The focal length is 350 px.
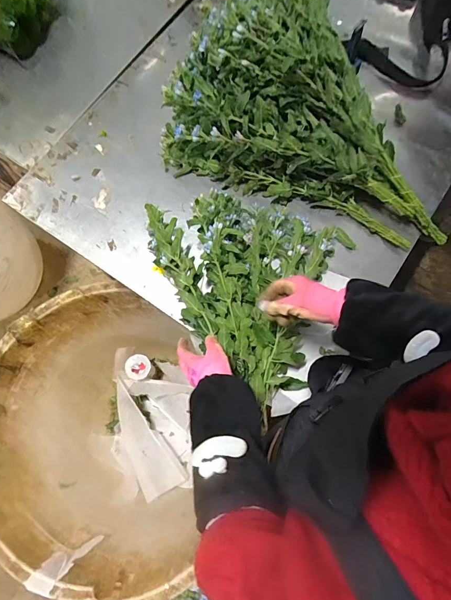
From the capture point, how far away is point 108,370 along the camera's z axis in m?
1.349

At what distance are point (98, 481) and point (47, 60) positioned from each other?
1251mm

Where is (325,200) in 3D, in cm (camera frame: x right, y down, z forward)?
(21.4, -21.0, 74.9)

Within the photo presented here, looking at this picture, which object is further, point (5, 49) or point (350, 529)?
point (5, 49)

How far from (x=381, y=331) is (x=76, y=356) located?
3.257 feet

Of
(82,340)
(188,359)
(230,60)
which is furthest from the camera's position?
(82,340)

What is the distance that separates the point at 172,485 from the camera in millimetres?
1194

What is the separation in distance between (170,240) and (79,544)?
0.826 meters

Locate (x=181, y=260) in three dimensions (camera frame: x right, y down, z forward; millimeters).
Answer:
(-83, -75, 680)

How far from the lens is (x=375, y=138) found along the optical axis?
0.701 metres

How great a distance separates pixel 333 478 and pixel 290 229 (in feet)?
1.711

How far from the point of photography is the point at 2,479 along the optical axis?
89.8 cm

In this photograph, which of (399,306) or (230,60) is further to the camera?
(230,60)

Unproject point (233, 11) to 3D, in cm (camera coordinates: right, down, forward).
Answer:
(1.6, -54.7, 68.5)

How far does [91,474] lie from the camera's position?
119.3 cm

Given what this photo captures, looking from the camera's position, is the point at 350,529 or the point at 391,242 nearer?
the point at 350,529

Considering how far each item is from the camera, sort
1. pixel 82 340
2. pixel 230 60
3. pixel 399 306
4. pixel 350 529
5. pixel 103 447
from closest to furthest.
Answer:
pixel 350 529, pixel 399 306, pixel 230 60, pixel 82 340, pixel 103 447

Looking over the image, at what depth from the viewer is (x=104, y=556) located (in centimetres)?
88.1

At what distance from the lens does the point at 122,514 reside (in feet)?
3.569

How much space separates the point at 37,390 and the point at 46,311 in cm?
29.0

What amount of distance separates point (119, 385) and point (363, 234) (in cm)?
99.1

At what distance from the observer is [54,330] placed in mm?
991

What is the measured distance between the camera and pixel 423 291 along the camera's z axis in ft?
4.942
